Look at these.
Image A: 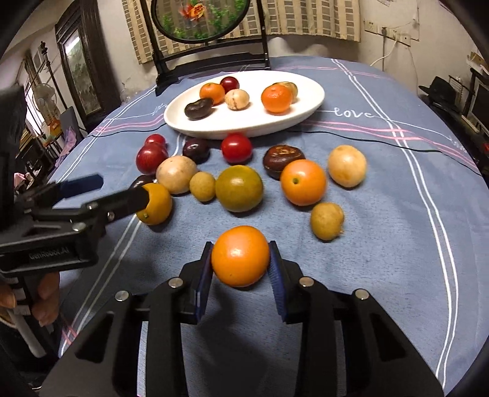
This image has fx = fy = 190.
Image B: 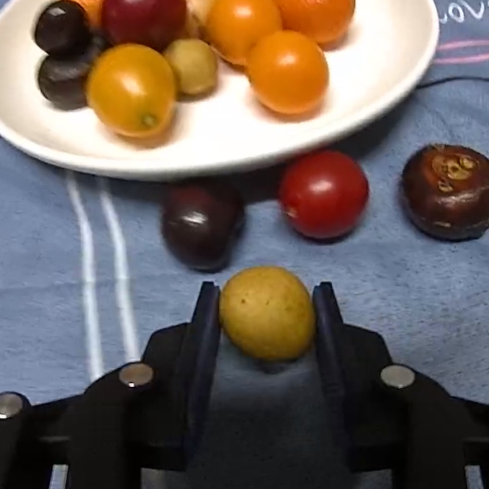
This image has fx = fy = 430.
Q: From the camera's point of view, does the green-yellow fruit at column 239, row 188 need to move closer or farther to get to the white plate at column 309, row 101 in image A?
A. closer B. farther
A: B
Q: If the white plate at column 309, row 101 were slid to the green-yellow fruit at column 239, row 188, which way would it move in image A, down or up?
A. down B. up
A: A
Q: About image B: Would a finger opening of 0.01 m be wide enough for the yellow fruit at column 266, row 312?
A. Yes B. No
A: B
